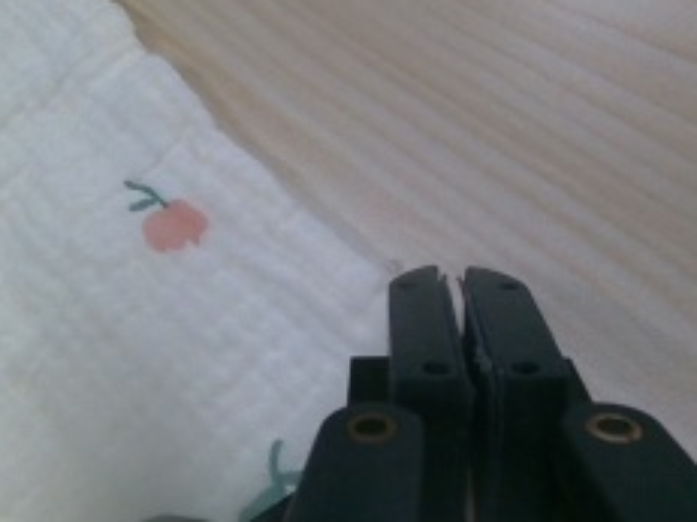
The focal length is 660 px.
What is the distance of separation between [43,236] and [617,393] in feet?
0.418

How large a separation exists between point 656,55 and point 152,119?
0.117 meters

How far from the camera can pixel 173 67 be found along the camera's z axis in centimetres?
17.4

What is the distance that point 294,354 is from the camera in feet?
0.397

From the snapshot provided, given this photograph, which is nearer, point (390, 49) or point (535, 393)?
point (535, 393)

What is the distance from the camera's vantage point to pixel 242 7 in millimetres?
180

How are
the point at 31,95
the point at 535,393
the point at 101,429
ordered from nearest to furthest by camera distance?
the point at 535,393 < the point at 101,429 < the point at 31,95

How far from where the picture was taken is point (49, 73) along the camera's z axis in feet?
0.615

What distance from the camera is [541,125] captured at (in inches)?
5.23

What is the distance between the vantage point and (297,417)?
4.51 inches

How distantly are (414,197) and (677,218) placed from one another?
49mm

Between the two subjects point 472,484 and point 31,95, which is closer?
point 472,484

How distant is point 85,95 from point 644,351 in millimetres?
150

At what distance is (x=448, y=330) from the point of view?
0.274 ft

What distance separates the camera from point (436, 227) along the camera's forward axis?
12.7 centimetres

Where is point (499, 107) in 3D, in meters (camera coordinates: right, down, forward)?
(0.032, -0.033, 0.138)

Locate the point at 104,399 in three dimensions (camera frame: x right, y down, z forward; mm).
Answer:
(-46, 27, 127)

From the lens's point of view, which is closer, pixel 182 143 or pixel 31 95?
pixel 182 143

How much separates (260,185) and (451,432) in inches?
3.34

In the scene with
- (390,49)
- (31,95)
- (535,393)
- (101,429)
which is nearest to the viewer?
(535,393)

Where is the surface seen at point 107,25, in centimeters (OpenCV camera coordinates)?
(-6.8, -6.6, 19.2)

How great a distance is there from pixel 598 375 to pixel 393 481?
5.7 cm

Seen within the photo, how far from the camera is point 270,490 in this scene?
0.328ft
